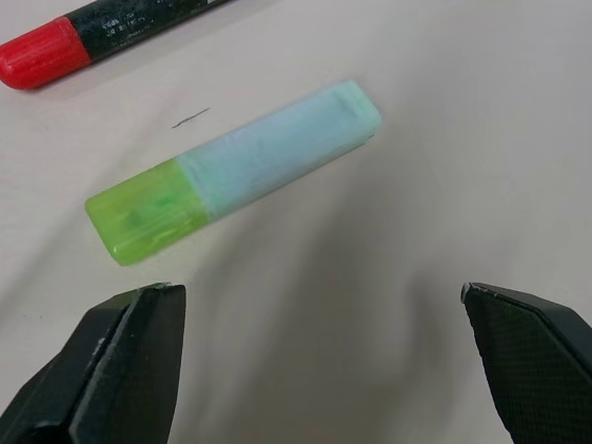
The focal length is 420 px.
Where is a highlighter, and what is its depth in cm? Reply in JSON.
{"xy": [233, 170], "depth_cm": 13.5}
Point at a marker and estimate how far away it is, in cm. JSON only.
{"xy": [54, 47], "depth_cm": 14.5}
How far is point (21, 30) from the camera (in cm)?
16.0
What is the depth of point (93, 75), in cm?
15.7
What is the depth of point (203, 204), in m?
0.132
